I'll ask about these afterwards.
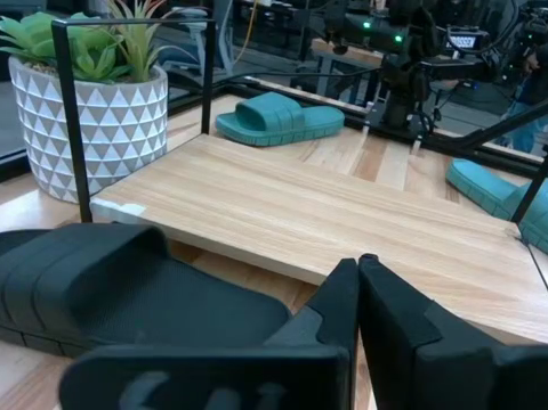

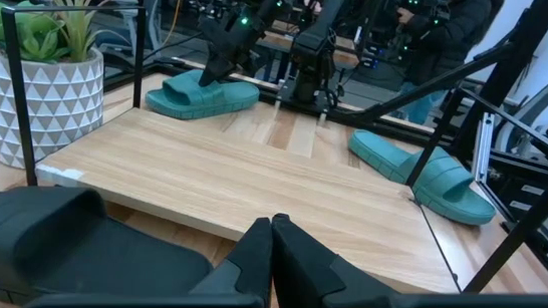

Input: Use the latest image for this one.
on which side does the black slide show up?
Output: left
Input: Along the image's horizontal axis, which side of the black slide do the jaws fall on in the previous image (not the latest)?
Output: right
